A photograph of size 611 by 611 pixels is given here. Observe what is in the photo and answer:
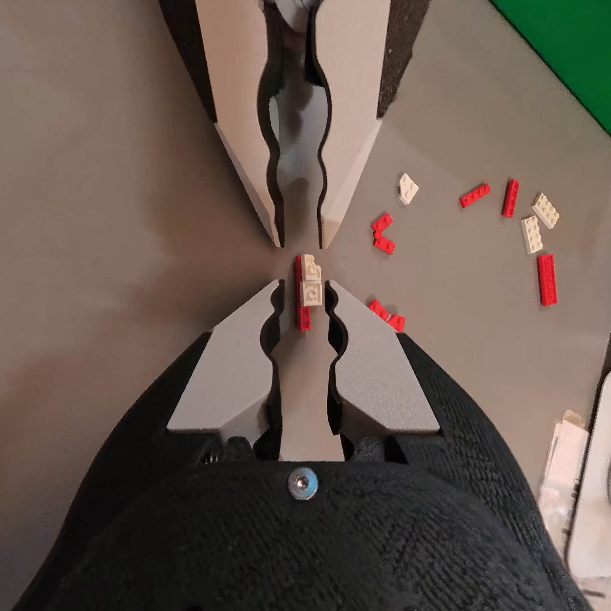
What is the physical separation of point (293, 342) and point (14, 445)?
146mm

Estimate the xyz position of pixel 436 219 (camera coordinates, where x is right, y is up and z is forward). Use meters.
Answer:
(0.104, 0.069, 0.204)

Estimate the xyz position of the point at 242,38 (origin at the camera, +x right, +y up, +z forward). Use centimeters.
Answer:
(-2.3, 9.8, 9.4)

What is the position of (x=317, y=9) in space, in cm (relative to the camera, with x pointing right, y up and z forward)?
(0.4, 10.0, 8.7)

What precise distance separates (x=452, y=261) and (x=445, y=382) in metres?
0.168

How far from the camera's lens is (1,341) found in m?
0.121

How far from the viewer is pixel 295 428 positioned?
0.170 m

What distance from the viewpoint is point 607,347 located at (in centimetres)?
28.6

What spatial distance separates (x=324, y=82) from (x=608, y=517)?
0.505m

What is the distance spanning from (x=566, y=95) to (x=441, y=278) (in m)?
0.238

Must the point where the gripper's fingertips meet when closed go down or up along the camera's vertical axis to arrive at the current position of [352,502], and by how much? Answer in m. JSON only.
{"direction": "down", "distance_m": 0.050}

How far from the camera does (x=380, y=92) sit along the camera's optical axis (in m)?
0.098

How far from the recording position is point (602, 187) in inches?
10.83

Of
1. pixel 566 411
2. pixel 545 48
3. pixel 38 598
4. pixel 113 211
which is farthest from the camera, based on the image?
pixel 566 411

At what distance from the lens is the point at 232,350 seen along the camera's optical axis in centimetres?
8.7

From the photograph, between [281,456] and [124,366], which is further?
[281,456]

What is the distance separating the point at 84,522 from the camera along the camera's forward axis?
0.048 meters

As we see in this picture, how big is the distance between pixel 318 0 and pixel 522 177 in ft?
0.778

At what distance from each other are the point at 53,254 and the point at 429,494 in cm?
17.8

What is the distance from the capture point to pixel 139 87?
13.6 centimetres

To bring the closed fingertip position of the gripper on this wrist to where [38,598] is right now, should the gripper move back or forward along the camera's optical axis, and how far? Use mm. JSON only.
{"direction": "back", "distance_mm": 113}

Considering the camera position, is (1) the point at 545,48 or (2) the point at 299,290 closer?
(2) the point at 299,290

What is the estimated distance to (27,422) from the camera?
0.409 feet

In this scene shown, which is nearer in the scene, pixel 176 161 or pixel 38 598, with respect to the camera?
pixel 38 598

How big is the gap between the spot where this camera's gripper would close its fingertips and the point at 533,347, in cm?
24.4

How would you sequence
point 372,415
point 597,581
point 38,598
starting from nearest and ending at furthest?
point 38,598 → point 372,415 → point 597,581

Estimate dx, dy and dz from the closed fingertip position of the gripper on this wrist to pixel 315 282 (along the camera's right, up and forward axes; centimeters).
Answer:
(0.7, 0.1, 1.4)
